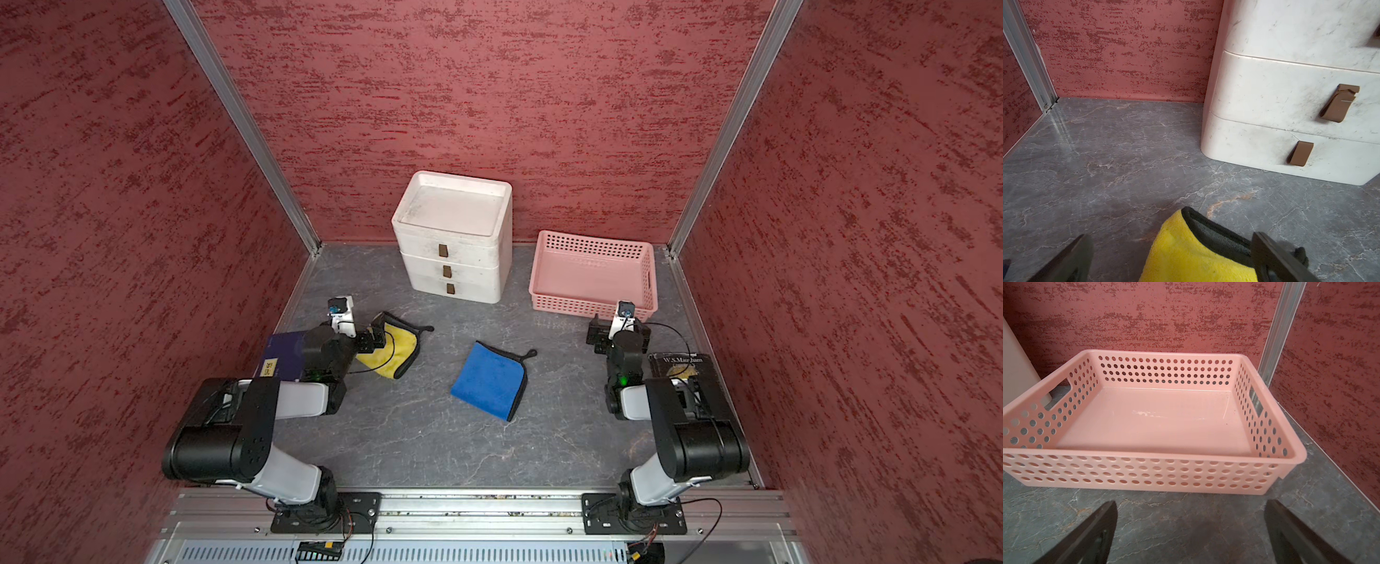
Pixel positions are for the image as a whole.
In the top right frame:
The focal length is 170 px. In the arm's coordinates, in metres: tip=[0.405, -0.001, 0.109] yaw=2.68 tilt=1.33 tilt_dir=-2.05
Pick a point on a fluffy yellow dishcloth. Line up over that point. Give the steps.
Fluffy yellow dishcloth: pixel (1193, 264)
Going straight down, the gripper lands at: (1166, 277)
Offset right in the image ≈ 0.025 m
Offset up in the image ≈ 0.010 m
Image right, in the arm's axes = (cos(yaw), sin(yaw)) = (cos(2.68), sin(2.68)) = (-0.895, 0.445)
Image up, in the arm's axes = (-sin(yaw), cos(yaw)) = (-0.445, -0.895)
Move = offset right × image right + offset up × image up = 0.025 × (-0.895, 0.445) + 0.010 × (-0.445, -0.895) = (-0.027, 0.002) m
New position = tip + move = (0.405, -0.001) + (-0.027, 0.002) = (0.378, 0.001) m
Length of the move = √((-0.027)² + 0.002²) = 0.027 m
Lined up to begin with (within 0.02 m)? 0.027 ≥ 0.02, so no
